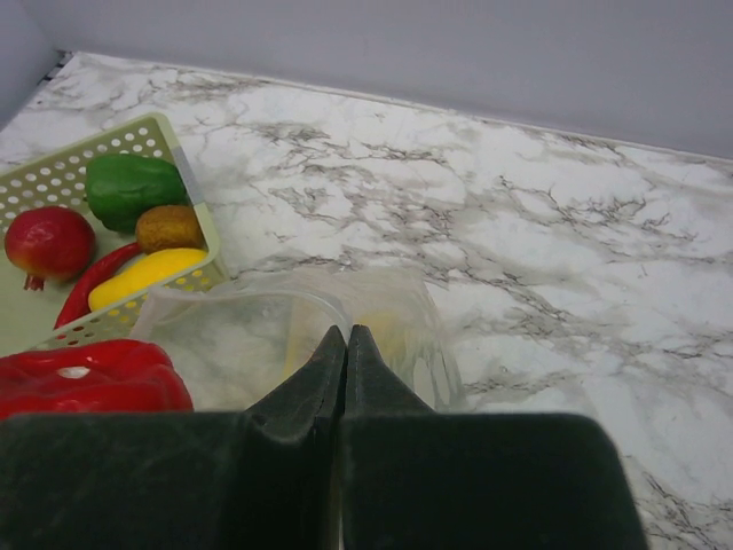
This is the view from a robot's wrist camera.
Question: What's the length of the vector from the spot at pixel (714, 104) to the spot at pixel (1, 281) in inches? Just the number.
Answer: 29.8

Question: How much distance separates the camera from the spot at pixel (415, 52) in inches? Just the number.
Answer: 20.0

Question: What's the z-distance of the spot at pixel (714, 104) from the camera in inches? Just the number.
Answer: 17.5

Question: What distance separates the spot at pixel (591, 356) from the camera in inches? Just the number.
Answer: 15.4

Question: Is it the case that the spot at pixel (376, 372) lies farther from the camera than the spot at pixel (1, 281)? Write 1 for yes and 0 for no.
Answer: 0

